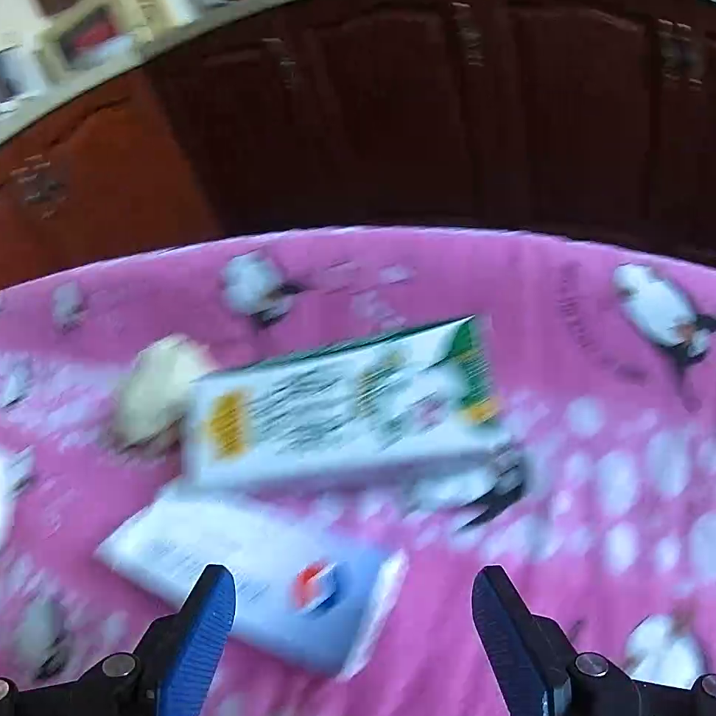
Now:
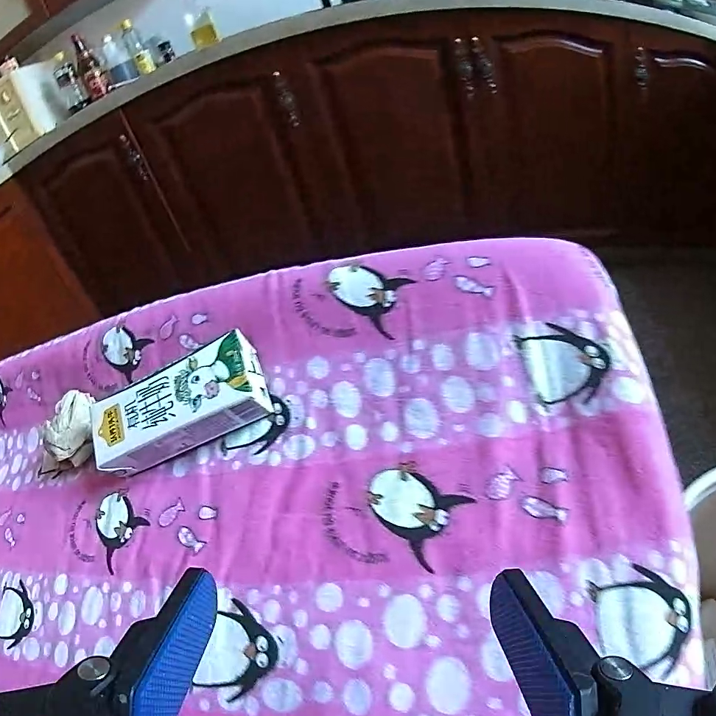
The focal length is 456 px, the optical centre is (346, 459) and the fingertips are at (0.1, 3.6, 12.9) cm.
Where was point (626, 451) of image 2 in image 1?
out of view
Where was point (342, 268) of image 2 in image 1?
[635, 268]
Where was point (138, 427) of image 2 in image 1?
[274, 443]
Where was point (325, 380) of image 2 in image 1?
[592, 441]
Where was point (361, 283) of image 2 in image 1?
[663, 305]
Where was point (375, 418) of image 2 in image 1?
[651, 526]
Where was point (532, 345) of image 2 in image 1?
out of view
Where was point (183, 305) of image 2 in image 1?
[365, 246]
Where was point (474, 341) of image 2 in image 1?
out of view
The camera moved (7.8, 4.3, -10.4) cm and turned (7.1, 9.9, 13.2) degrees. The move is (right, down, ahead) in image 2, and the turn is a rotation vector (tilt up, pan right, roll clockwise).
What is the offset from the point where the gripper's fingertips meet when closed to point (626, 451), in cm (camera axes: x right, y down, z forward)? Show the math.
In image 1: out of view, so can't triangulate
Depth ≈ 20.0 cm
Right of the camera ≈ 14.2 cm
Down from the camera ≈ -0.4 cm
Offset = (right, down, depth) - fingertips = (14.2, -0.4, 20.0) - (0.1, 3.6, 12.9) = (14.1, -4.0, 7.1) cm
Between the fingers? no
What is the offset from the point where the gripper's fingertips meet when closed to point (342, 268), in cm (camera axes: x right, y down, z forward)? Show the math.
In image 1: (635, 268)
Lens distortion: too large to triangulate
Depth ≈ 28.3 cm
Right of the camera ≈ -0.3 cm
Down from the camera ≈ -12.7 cm
Offset = (right, down, depth) - fingertips = (-0.3, -12.7, 28.3) - (0.1, 3.6, 12.9) = (-0.4, -16.3, 15.4) cm
Between the fingers? no
